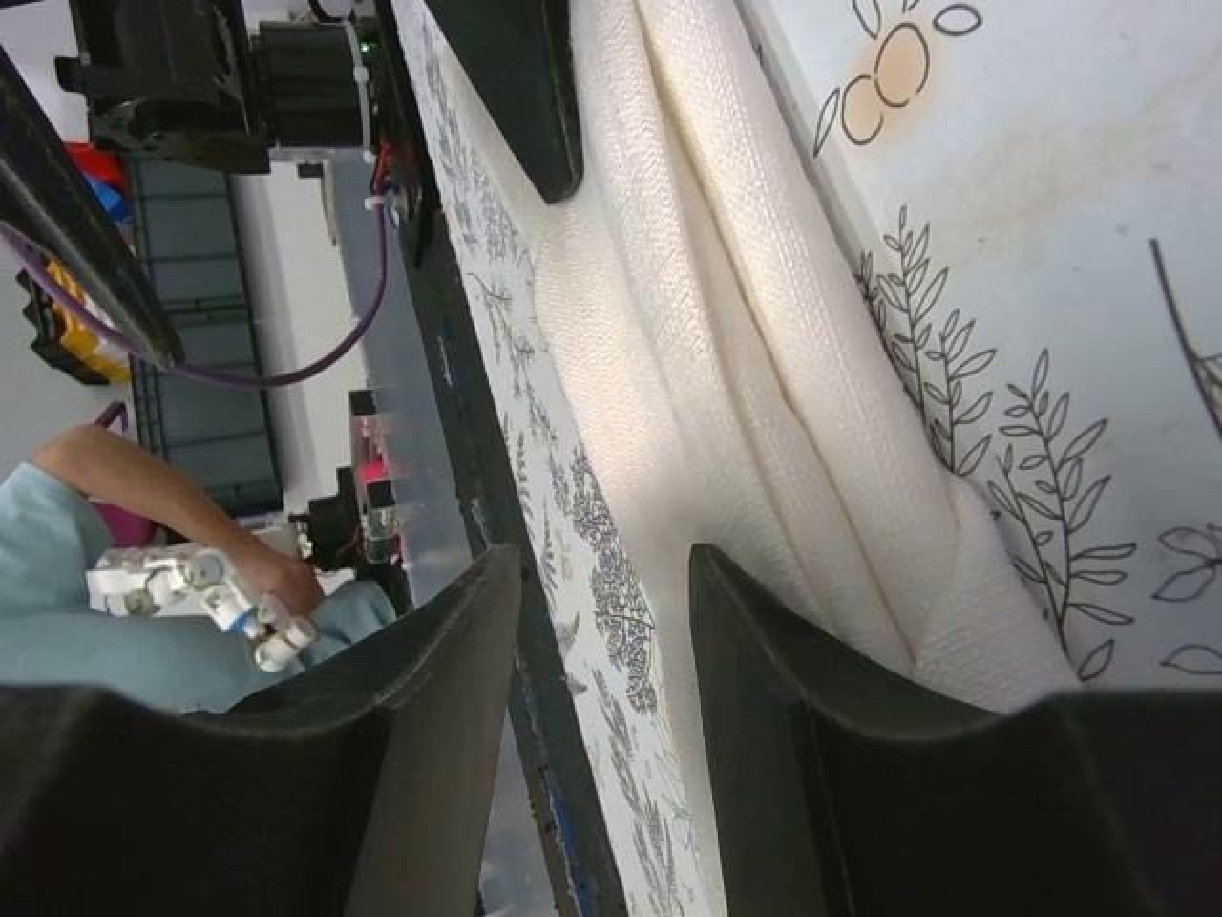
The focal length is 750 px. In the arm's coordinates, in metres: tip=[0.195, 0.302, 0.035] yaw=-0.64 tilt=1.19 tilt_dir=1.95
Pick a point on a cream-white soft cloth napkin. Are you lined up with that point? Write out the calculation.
Cream-white soft cloth napkin: pixel (749, 425)
Where the gripper would land if it went straight down: (671, 548)
Error right in the picture ≈ 0.029 m
Error up in the picture ≈ 0.036 m
Picture right, in the arm's axes = (cos(yaw), sin(yaw)) = (cos(-0.64), sin(-0.64)) = (0.802, -0.597)
Picture up, in the arm's axes = (-sin(yaw), cos(yaw)) = (0.597, 0.802)
Move = error right · picture right + error up · picture up = 0.029 · (0.802, -0.597) + 0.036 · (0.597, 0.802) = (0.045, 0.012) m
New position = tip + move = (0.195, 0.302) + (0.045, 0.012) = (0.240, 0.314) m
Length of the move = √(0.045² + 0.012²) = 0.047 m
Lined up (within 0.02 m)? 0.047 ≥ 0.02, so no
